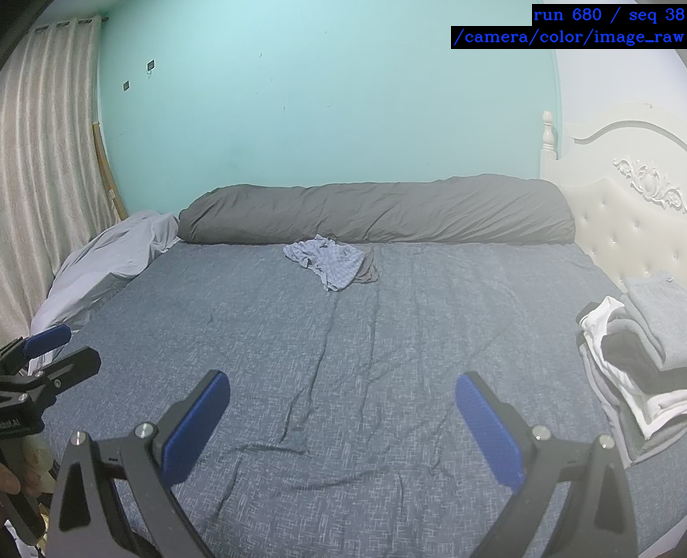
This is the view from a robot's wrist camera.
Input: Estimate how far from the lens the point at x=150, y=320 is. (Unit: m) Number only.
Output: 0.744
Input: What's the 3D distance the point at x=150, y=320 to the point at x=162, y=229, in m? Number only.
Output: 0.764
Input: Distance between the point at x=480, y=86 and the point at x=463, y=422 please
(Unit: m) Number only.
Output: 1.340
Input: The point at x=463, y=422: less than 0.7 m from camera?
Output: Yes.
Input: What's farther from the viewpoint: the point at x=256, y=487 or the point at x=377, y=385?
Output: point at x=377, y=385
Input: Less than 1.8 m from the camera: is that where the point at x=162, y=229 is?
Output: Yes.
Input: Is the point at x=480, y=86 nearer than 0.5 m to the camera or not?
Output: No.
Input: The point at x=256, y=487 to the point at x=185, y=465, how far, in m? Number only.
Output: 0.398
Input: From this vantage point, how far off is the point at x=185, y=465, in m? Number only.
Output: 0.064
